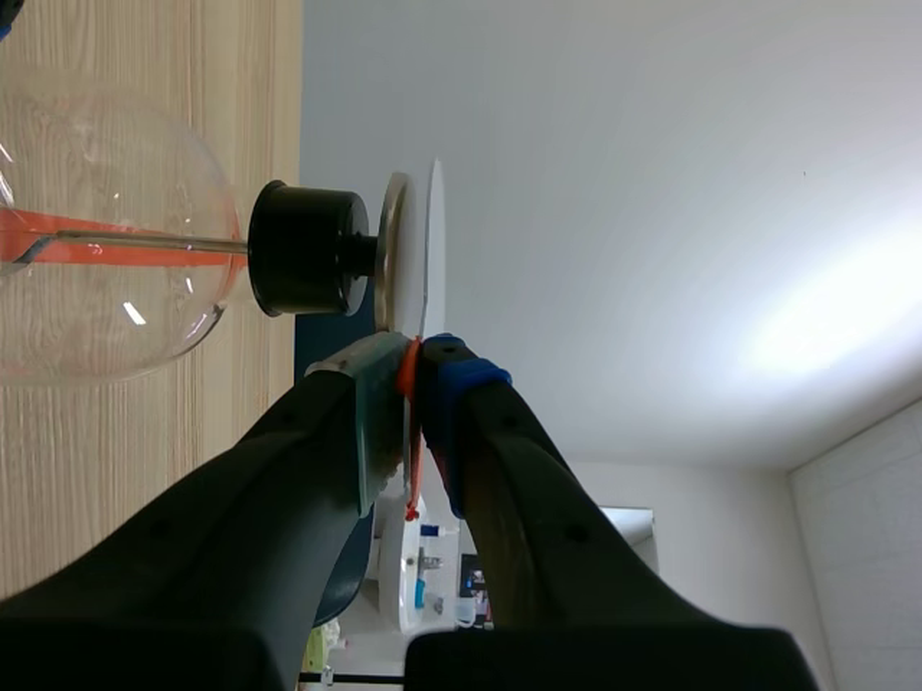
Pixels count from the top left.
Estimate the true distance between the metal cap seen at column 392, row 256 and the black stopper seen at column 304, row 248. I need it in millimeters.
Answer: 23 millimeters
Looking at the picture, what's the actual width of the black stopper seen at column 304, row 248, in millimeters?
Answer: 34 millimeters
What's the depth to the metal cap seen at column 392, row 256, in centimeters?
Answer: 15.1 centimeters
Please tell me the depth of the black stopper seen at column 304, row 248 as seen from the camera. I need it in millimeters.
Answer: 149 millimeters
